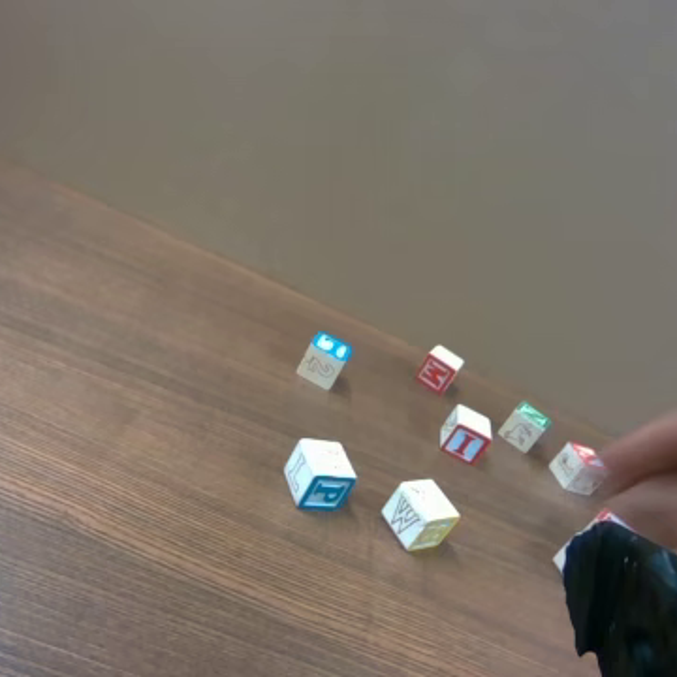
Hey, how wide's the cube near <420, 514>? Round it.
The cube near <420, 514>: about 4 cm.

